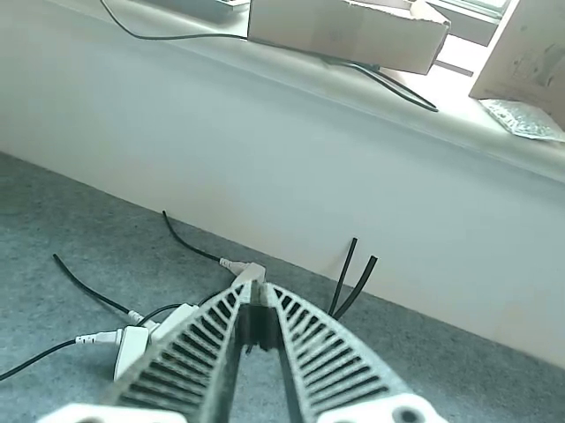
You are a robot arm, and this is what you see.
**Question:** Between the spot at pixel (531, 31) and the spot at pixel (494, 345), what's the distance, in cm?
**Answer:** It's about 37.3 centimeters.

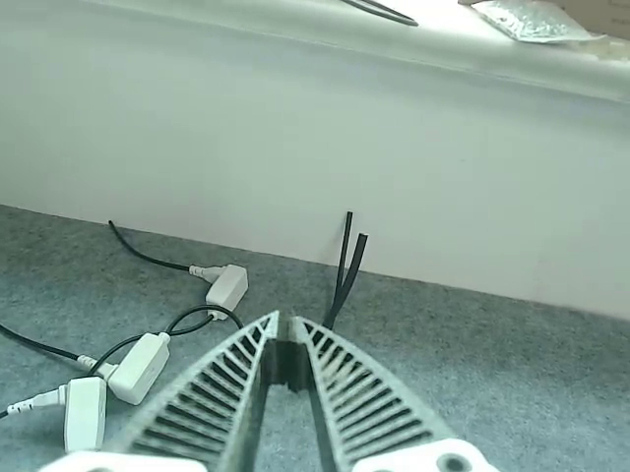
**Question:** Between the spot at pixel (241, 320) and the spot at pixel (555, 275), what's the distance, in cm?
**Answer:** It's about 32.4 centimeters.

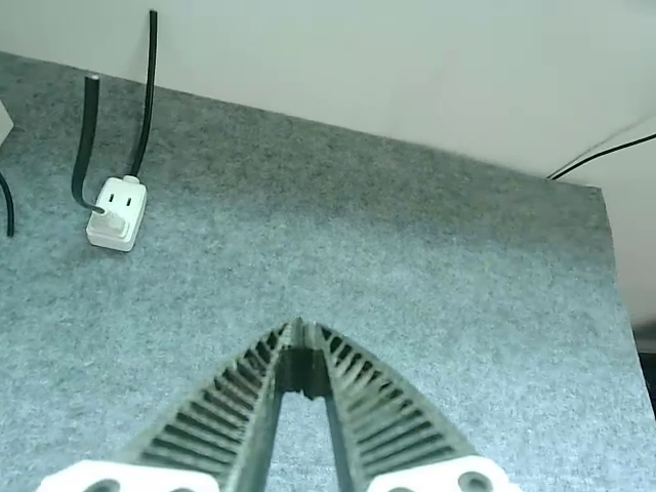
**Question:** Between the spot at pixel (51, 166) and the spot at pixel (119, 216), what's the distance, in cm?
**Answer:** It's about 8.7 centimeters.

